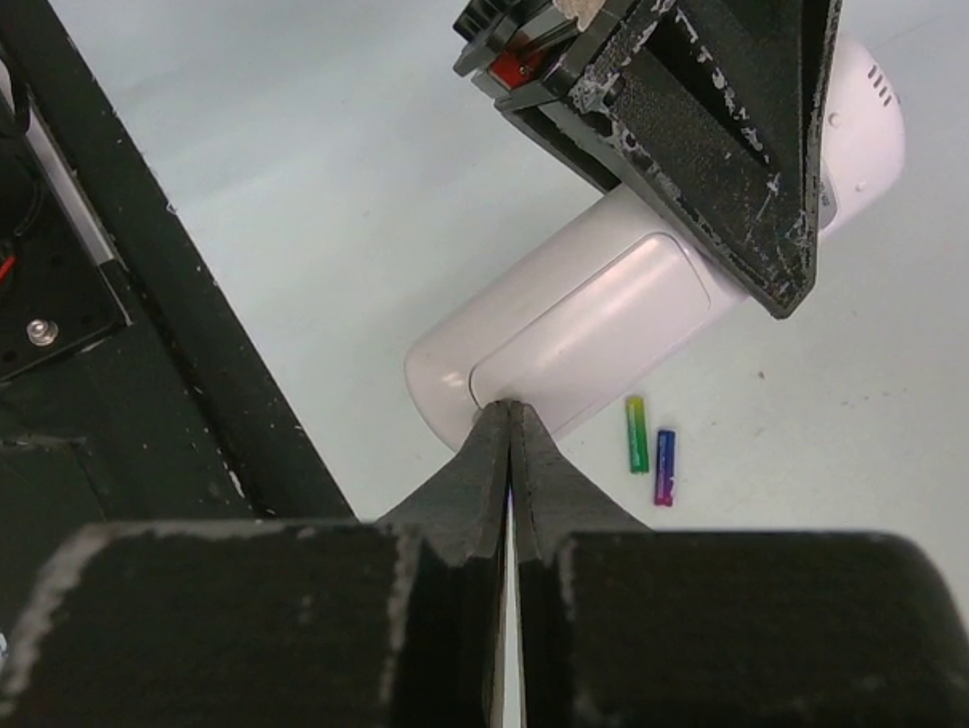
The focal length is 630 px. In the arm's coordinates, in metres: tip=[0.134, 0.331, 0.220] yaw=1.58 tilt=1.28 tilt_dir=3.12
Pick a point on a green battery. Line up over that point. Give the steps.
Green battery: pixel (633, 406)
Spot straight below the gripper: (470, 523)
Error right in the image ≈ 0.092 m
Error up in the image ≈ 0.066 m
Image right, in the arm's axes = (cos(yaw), sin(yaw)) = (cos(1.58), sin(1.58)) = (-0.009, 1.000)
Image up, in the arm's axes = (-sin(yaw), cos(yaw)) = (-1.000, -0.009)
Move = error right × image right + error up × image up = 0.092 × (-0.009, 1.000) + 0.066 × (-1.000, -0.009) = (-0.067, 0.091) m
New position = tip + move = (0.134, 0.331) + (-0.067, 0.091) = (0.067, 0.422) m
Length of the move = √((-0.067)² + 0.091²) = 0.113 m
Lined up already (within 0.02 m)? 0.113 ≥ 0.02, so no
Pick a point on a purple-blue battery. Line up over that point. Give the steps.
Purple-blue battery: pixel (665, 438)
Spot straight below the gripper: (470, 523)
Error right in the image ≈ 0.109 m
Error up in the image ≈ 0.048 m
Image right, in the arm's axes = (cos(yaw), sin(yaw)) = (cos(1.58), sin(1.58)) = (-0.009, 1.000)
Image up, in the arm's axes = (-sin(yaw), cos(yaw)) = (-1.000, -0.009)
Move = error right × image right + error up × image up = 0.109 × (-0.009, 1.000) + 0.048 × (-1.000, -0.009) = (-0.049, 0.109) m
New position = tip + move = (0.134, 0.331) + (-0.049, 0.109) = (0.085, 0.440) m
Length of the move = √((-0.049)² + 0.109²) = 0.120 m
Lined up already (within 0.02 m)? 0.120 ≥ 0.02, so no
